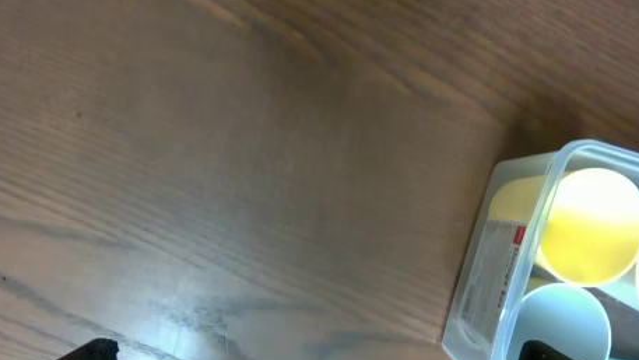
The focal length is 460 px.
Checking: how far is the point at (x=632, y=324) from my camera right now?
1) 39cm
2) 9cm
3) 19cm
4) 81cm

1)

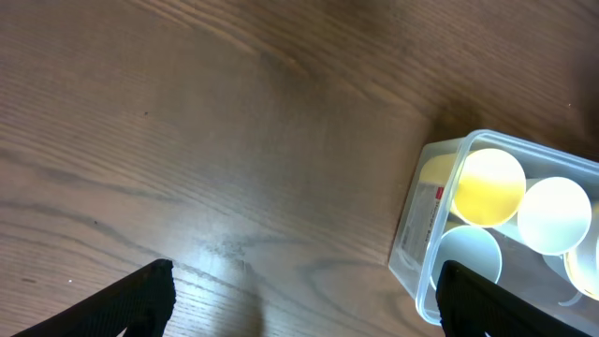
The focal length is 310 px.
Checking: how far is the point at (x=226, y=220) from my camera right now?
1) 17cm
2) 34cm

2)

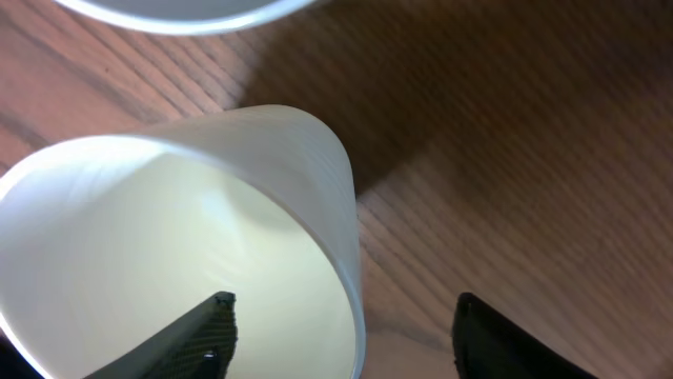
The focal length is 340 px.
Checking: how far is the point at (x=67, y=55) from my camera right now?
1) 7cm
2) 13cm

2)

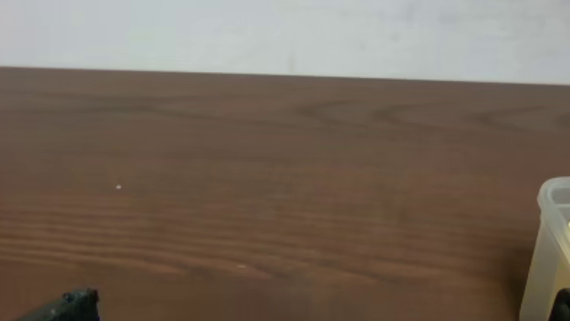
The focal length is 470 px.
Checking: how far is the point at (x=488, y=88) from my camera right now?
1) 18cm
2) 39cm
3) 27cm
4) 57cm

4)

